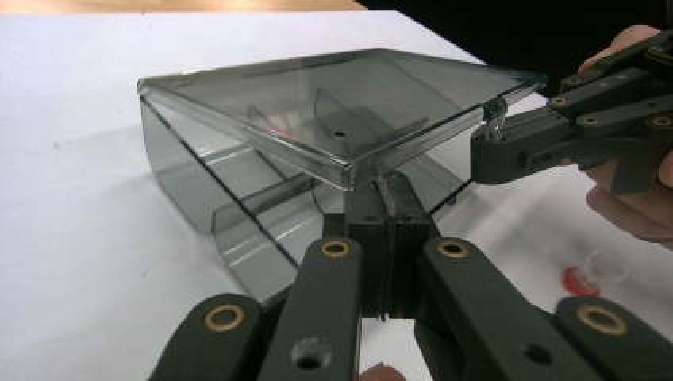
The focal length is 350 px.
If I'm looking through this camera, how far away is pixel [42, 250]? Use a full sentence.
From where the picture was taken, pixel [42, 250] is about 13.7 cm away.
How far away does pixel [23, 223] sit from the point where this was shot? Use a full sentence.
From the look of it, pixel [23, 223] is 14.2 cm from the camera.
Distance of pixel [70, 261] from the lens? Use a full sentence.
From the look of it, pixel [70, 261] is 13.7 cm from the camera.
